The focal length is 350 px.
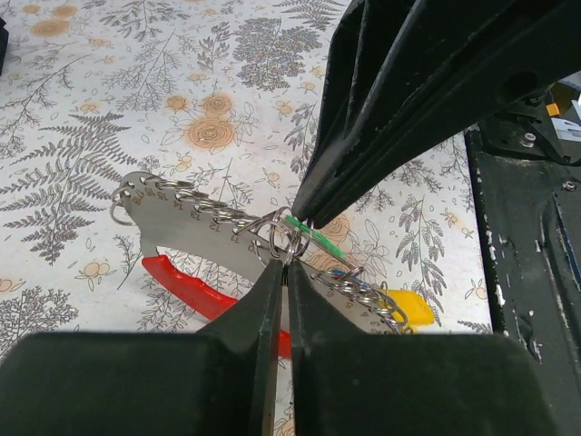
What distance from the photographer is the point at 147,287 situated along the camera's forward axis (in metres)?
0.229

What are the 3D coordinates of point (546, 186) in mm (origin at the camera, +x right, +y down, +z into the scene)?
(218, -31, 300)

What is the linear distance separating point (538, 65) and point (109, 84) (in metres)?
0.373

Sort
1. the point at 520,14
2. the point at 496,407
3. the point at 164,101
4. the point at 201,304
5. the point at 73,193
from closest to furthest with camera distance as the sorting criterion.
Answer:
the point at 496,407 < the point at 520,14 < the point at 201,304 < the point at 73,193 < the point at 164,101

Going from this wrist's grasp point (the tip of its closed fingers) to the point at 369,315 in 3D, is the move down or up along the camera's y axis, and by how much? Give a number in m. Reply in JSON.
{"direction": "down", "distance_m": 0.024}

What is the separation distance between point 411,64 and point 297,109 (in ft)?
0.864

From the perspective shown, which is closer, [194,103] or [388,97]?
[388,97]

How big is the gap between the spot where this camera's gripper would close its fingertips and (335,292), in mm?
29

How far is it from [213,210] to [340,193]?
63mm

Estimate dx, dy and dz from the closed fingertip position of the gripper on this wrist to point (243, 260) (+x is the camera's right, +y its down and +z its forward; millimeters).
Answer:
(-19, -1, 16)

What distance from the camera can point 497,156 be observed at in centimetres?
32.1

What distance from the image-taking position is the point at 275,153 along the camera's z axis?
1.008 feet

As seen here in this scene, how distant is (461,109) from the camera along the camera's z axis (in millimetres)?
96

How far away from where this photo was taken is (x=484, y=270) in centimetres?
25.6

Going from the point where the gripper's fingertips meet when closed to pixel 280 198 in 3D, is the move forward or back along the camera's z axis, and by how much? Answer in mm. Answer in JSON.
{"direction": "forward", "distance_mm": 130}

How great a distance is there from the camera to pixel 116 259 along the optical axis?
0.240m

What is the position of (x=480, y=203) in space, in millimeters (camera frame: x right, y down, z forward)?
(155, -15, 289)

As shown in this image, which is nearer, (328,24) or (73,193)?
(73,193)

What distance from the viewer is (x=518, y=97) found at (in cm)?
9.1

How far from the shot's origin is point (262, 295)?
103mm

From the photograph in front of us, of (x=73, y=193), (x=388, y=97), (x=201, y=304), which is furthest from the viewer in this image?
(x=73, y=193)

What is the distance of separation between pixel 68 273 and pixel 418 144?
0.231m

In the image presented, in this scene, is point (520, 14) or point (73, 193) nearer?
point (520, 14)

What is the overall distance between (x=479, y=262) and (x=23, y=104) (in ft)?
1.366

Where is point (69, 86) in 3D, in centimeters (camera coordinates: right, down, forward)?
(-21.9, -13.3, 34.3)

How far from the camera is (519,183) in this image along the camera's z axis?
0.992 ft

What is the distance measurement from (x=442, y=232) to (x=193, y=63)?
12.01 inches
